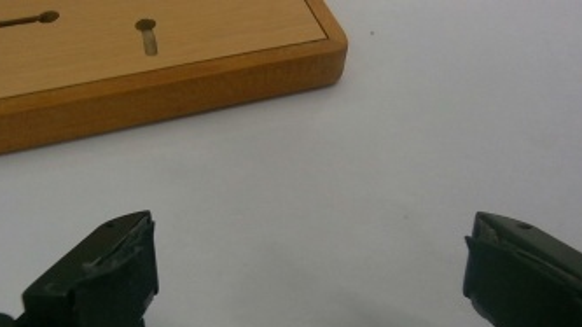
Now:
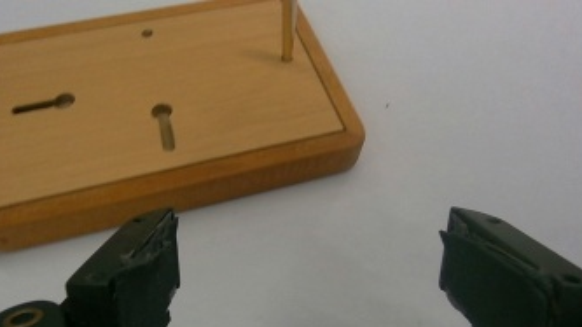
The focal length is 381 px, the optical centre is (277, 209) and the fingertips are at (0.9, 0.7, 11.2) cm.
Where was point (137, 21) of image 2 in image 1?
out of view
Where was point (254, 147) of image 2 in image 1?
[236, 52]
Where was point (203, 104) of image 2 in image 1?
[187, 18]
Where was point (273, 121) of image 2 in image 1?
[256, 31]
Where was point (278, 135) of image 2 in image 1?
[261, 43]
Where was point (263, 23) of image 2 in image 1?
out of view
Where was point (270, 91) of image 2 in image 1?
[253, 8]
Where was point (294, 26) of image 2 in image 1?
out of view
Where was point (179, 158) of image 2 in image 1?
[161, 61]
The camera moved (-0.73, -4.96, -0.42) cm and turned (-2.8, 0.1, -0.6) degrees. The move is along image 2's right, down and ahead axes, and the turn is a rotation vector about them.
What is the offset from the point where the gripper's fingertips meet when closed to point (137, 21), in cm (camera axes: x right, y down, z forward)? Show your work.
Match in image 1: out of view, so can't triangulate
Depth: about 20.6 cm
Right of the camera = (x - centre x) * depth / focal length = (137 - 277) * 20.6 / 381 = -7.6 cm
Down from the camera = (y - centre y) * depth / focal length = (21 - 209) * 20.6 / 381 = -10.2 cm
Offset = (right, down, depth) - fingertips = (-7.6, -10.2, 20.6) - (0.9, 0.7, 11.2) = (-8.5, -10.9, 9.4) cm
Is that point where the fingertips would close? no
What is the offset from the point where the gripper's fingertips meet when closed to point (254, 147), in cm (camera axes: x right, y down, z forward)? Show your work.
Match in image 1: (236, 52)
Lens distortion: small
Corrected for the turn = (236, 52) rotated by (2.8, -0.1, 0.6) degrees = (236, 29)
Disparity in y = 29 - 147 = -118 px
Pixels from centre = 29 - 209 = -180 px
Depth = (focal length * move down - pixels from centre * move ahead) / disparity = (381 * (-4.96) - (-180) * (-0.42)) / (-118) = (-1889.76 - 75.6) / (-118) = -1965.36 / (-118) = 16.7 cm
Right of the camera = (x - centre x) * depth / focal length = (254 - 277) * 16.7 / 381 = -1.0 cm
Down from the camera = (y - centre y) * depth / focal length = (147 - 209) * 16.7 / 381 = -2.7 cm
Offset = (right, down, depth) - fingertips = (-1.0, -2.7, 16.7) - (0.9, 0.7, 11.2) = (-1.9, -3.4, 5.5) cm
Is that point where the fingertips would close? no
